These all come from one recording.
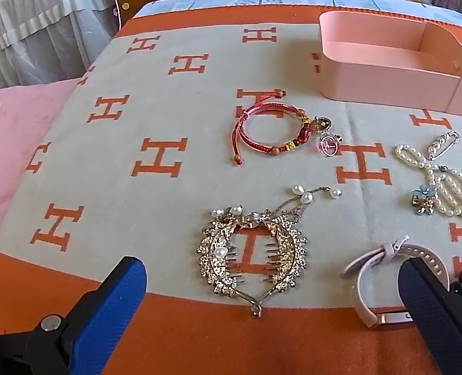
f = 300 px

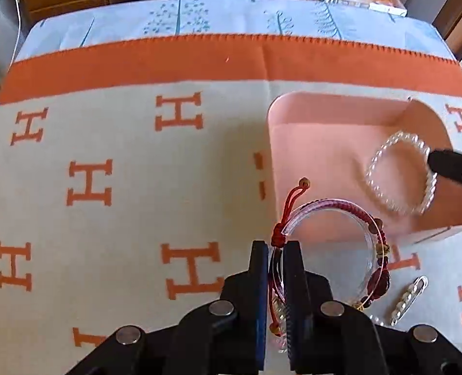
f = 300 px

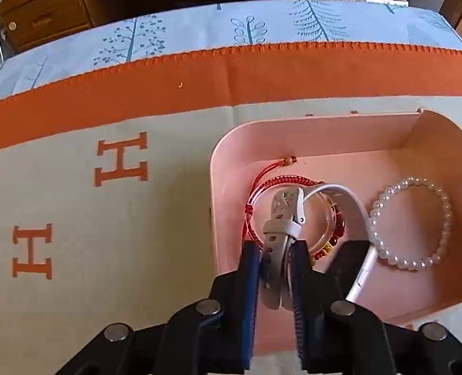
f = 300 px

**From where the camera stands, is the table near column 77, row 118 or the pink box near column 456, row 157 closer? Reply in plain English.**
Of the table near column 77, row 118 and the pink box near column 456, row 157, the one in front from the camera's view is the pink box.

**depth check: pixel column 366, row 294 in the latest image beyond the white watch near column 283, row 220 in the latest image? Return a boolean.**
true

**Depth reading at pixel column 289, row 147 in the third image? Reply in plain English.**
The distance between the lens and pixel column 289, row 147 in the third image is 19.9 centimeters.

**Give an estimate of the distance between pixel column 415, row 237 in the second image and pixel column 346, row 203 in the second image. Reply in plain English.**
The distance from pixel column 415, row 237 in the second image to pixel column 346, row 203 in the second image is 12.9 centimeters.

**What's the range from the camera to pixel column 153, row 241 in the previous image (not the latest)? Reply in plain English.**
The distance between the lens and pixel column 153, row 241 in the previous image (not the latest) is 23.4 centimeters.

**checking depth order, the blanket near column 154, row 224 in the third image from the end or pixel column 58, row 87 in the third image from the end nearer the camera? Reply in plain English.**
Measured from the camera, the closer of the blanket near column 154, row 224 in the third image from the end and pixel column 58, row 87 in the third image from the end is the blanket near column 154, row 224 in the third image from the end.

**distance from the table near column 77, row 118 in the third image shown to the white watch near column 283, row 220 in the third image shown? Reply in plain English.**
distance from the table near column 77, row 118 in the third image shown to the white watch near column 283, row 220 in the third image shown is roughly 22.3 centimeters

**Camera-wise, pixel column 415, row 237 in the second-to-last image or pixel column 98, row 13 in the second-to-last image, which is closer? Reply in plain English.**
Of pixel column 415, row 237 in the second-to-last image and pixel column 98, row 13 in the second-to-last image, the shallower in depth is pixel column 415, row 237 in the second-to-last image.

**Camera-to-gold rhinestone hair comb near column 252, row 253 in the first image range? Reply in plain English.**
The gold rhinestone hair comb near column 252, row 253 in the first image sits 20.1 centimeters from the camera.

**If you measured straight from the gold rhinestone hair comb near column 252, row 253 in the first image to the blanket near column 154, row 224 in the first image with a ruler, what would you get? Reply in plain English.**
The direct distance between the gold rhinestone hair comb near column 252, row 253 in the first image and the blanket near column 154, row 224 in the first image works out to 7.9 centimeters.

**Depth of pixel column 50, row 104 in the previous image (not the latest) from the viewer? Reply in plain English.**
Pixel column 50, row 104 in the previous image (not the latest) has a depth from the camera of 28.2 centimeters.

